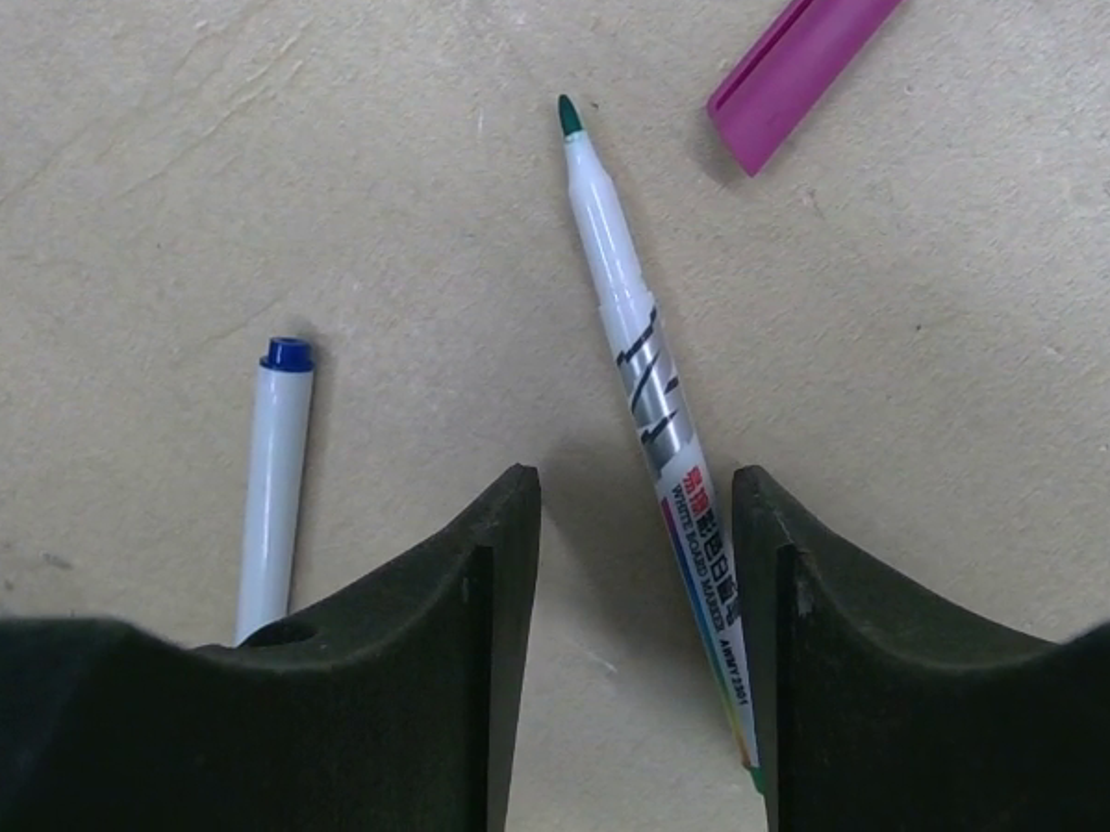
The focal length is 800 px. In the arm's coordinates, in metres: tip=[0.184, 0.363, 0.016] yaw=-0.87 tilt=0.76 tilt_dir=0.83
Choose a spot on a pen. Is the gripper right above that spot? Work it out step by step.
Pen: at (669, 441)
Going straight down, the gripper lands at: (637, 477)
Error right in the picture ≈ 0.008 m
Error up in the picture ≈ 0.009 m
Picture right, in the arm's axes = (cos(yaw), sin(yaw)) = (cos(-0.87), sin(-0.87)) = (0.645, -0.764)
Picture up, in the arm's axes = (-sin(yaw), cos(yaw)) = (0.764, 0.645)
Move = error right · picture right + error up · picture up = 0.008 · (0.645, -0.764) + 0.009 · (0.764, 0.645) = (0.012, 0.000) m
Goal = tip + move = (0.184, 0.363) + (0.012, 0.000) = (0.196, 0.363) m
Distance to move = √(0.012² + 0.000²) = 0.012 m
Lined up (within 0.02 m)? 0.012 < 0.02, so yes
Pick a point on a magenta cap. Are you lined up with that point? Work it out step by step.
Magenta cap: at (832, 17)
Going straight down, the gripper lands at: (637, 477)
Error right in the picture ≈ 0.034 m
Error up in the picture ≈ 0.079 m
Picture right, in the arm's axes = (cos(yaw), sin(yaw)) = (cos(-0.87), sin(-0.87)) = (0.645, -0.764)
Picture up, in the arm's axes = (-sin(yaw), cos(yaw)) = (0.764, 0.645)
Move = error right · picture right + error up · picture up = 0.034 · (0.645, -0.764) + 0.079 · (0.764, 0.645) = (0.082, 0.025) m
Goal = tip + move = (0.184, 0.363) + (0.082, 0.025) = (0.266, 0.388) m
Distance to move = √(0.082² + 0.025²) = 0.086 m
Lined up (within 0.02 m)? 0.086 ≥ 0.02, so no
